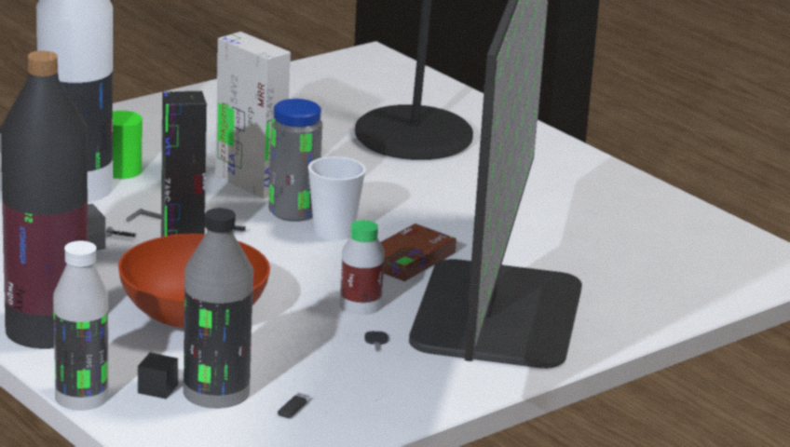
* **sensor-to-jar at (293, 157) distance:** 8.6 feet
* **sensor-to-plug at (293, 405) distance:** 7.4 feet
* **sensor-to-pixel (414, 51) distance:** 15.1 feet
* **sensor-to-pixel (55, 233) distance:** 7.5 feet
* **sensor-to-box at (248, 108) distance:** 8.8 feet
